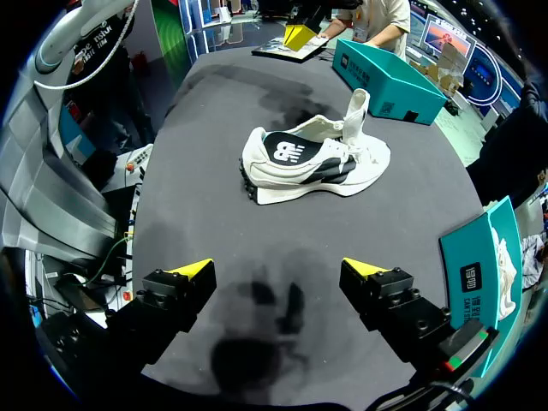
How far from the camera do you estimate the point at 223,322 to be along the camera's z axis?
0.710ft

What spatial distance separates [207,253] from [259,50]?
828 mm

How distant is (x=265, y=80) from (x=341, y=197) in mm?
461

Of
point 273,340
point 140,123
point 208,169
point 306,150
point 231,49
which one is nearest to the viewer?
point 273,340

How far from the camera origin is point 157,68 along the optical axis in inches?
95.49

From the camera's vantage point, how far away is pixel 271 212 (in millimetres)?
301

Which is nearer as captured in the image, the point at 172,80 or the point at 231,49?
the point at 231,49

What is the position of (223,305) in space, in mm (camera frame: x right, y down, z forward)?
(-81, 163, 230)

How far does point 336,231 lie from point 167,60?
4268 mm

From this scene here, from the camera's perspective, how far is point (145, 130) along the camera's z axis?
1058 millimetres

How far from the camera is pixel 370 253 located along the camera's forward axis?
0.268m

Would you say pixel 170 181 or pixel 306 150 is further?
pixel 170 181

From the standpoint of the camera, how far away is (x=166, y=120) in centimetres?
42.3

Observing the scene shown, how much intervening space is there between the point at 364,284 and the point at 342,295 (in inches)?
8.00

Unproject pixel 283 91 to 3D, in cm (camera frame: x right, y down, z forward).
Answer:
(1.8, -31.5, 47.7)

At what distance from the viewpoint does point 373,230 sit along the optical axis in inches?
11.28

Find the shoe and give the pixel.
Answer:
(312, 157)

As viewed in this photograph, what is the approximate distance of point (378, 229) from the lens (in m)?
0.288
